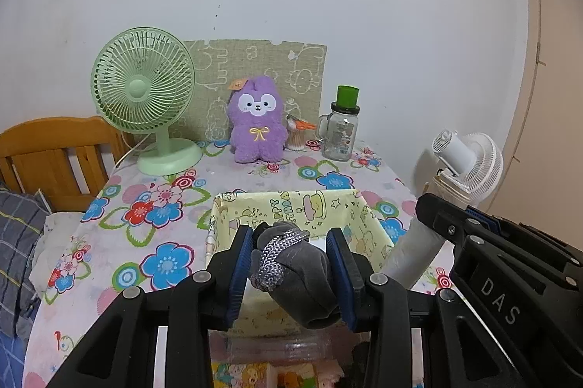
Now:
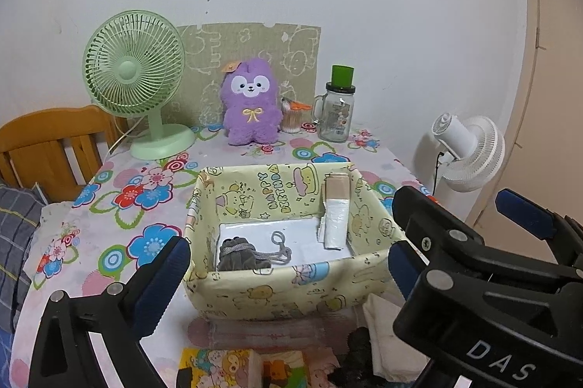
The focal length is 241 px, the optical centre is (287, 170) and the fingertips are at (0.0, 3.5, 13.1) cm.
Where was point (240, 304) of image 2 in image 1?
[258, 323]
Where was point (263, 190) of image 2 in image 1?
[274, 215]
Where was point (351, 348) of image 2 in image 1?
[355, 360]
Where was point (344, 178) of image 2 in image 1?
[350, 204]
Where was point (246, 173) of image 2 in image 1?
[258, 200]
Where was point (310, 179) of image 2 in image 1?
[319, 205]
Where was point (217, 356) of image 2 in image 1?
[236, 370]
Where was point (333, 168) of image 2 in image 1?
[340, 194]
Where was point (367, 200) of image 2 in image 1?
[371, 227]
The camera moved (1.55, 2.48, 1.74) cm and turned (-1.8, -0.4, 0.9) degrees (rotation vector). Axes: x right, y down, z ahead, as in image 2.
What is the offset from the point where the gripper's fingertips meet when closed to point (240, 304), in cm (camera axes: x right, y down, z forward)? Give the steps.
Same point in image 1: (258, 323)
Lens distortion: significant, but it mostly cancels in the depth
With the camera's turn undone = (258, 323) rotated by (1.8, 0.4, -0.9) degrees = (263, 313)
Parallax in x = 263 - 240 = 23 px
Pixels from centre = 263 - 287 = -24 px
Depth = (focal length × move right - pixels from centre × move ahead) / parallax = (241 × 1.55 - (-24) × 1.74) / 23 = (373.55 - (-41.76)) / 23 = 415.31 / 23 = 18.1 cm
Right of the camera ≈ -4.1 cm
Down from the camera ≈ 11.5 cm
From the fingertips = (right, down, depth) - fingertips = (-4.1, 11.5, 18.1) - (0.0, 3.5, 13.1) = (-4.1, 8.0, 5.0) cm
Would the fingertips close on that exact spot? no
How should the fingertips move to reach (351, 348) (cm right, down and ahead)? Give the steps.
Same point in image 1: (355, 360)
Lens distortion: too large to triangulate
Depth by eye ≈ 16.1 cm
Right of the camera ≈ 5.5 cm
Down from the camera ≈ 15.5 cm
From the fingertips = (right, down, depth) - fingertips = (5.5, 15.5, 16.1) - (0.0, 3.5, 13.1) = (5.5, 12.0, 3.0) cm
Would the fingertips close on that exact spot? no
